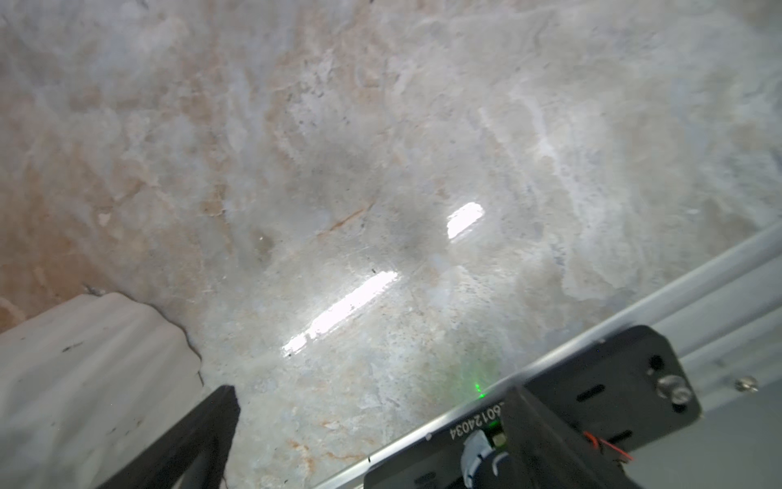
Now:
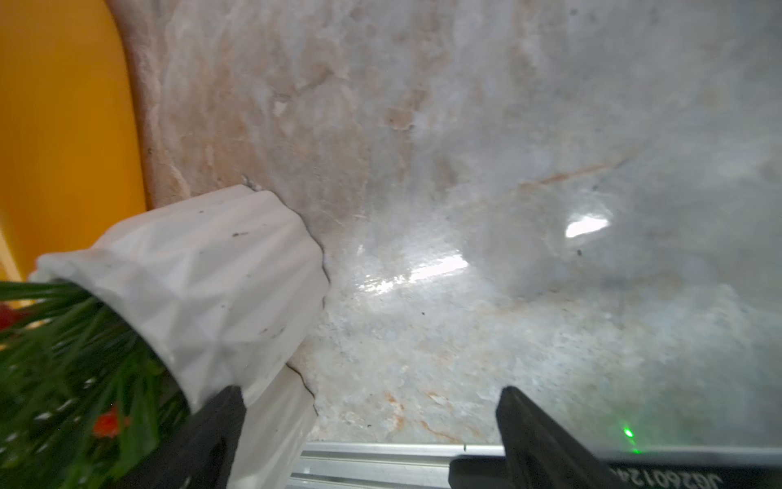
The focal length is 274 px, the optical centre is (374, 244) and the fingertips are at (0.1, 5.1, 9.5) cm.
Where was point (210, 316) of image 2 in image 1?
[38, 439]
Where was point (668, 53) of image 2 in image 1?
[363, 139]
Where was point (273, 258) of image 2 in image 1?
[118, 357]
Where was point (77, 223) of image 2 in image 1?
out of view
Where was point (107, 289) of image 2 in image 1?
out of view
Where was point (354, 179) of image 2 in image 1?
[192, 262]
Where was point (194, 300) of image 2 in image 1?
[15, 430]
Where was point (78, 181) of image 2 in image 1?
out of view
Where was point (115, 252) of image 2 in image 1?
out of view
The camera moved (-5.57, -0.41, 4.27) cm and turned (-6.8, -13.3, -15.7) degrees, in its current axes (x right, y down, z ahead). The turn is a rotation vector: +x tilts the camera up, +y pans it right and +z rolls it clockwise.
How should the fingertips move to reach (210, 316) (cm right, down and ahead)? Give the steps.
Same point in image 1: (38, 439)
Lens distortion: small
Corrected for the turn = (38, 439) rotated by (6.8, 13.3, 15.7) degrees = (150, 296)
Shift in x = 150 − 210 = -60 px
Pixels from centre = 150 − 374 = -224 px
Depth = (focal length × move right − pixels from centre × move ahead) / shift = (274 × (-5.57) − (-224) × 4.27) / (-60) = (-1526.18 − (-956.48)) / (-60) = -569.7 / (-60) = 9.5 cm
Right of the camera ≈ -5.7 cm
Down from the camera ≈ 2.3 cm
From the fingertips = (right, down, depth) − fingertips = (-5.7, 2.3, 9.5) − (0.1, 5.1, 9.5) = (-5.8, -2.8, 0.0) cm
If I closed now, would that point be between the fingertips? no
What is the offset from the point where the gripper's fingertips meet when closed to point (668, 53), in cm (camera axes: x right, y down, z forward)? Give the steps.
Same point in image 1: (363, 139)
Lens distortion: small
Corrected for the turn = (363, 139) rotated by (6.8, 13.3, 15.7) degrees = (464, 106)
Shift in x = 464 − 668 = -204 px
Pixels from centre = 464 − 374 = 90 px
Depth = (focal length × move right − pixels from centre × move ahead) / shift = (274 × (-5.57) − 90 × 4.27) / (-204) = (-1526.18 − 384.3) / (-204) = -1910.48 / (-204) = 9.4 cm
Right of the camera ≈ 10.1 cm
Down from the camera ≈ -6.1 cm
From the fingertips = (right, down, depth) − fingertips = (10.1, -6.1, 9.4) − (0.1, 5.1, 9.5) = (10.0, -11.2, -0.1) cm
If I closed now, would that point be between the fingertips? no
